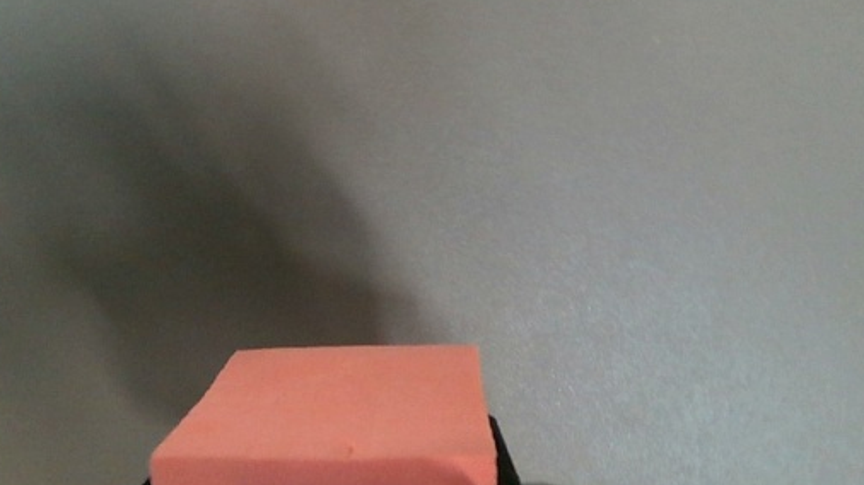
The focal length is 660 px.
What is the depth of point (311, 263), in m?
0.225
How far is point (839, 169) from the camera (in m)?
0.220
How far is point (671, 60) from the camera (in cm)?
22.3
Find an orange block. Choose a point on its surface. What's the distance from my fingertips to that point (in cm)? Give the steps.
Where the fingertips would meet: at (344, 443), depth ≈ 16.4 cm
Orange block: at (328, 477), depth ≈ 11.1 cm
Forward = object depth - fingertip depth = 11.1 - 16.4 = -5.3 cm
Right of the fingertips ≈ 0.1 cm
Down from the fingertips ≈ -1.3 cm
Straight-line distance = √(forward² + right² + down²) = √((-5.3)² + 0.1² + (-1.3)²) = 5.5 cm
